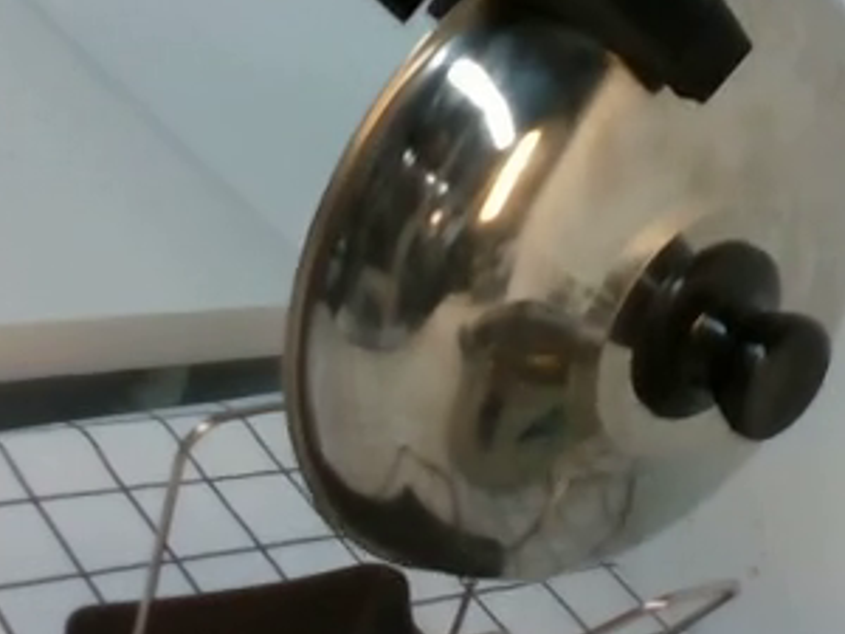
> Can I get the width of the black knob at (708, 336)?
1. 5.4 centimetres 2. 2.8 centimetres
1
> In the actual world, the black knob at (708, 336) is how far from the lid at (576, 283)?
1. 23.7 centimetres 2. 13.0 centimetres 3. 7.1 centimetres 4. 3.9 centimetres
4
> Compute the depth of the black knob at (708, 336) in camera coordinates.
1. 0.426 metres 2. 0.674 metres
1
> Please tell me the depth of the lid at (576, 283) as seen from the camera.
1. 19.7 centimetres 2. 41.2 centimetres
2
